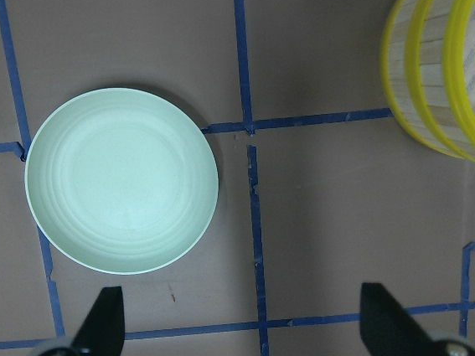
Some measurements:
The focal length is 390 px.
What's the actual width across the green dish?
~201mm

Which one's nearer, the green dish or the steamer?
the steamer

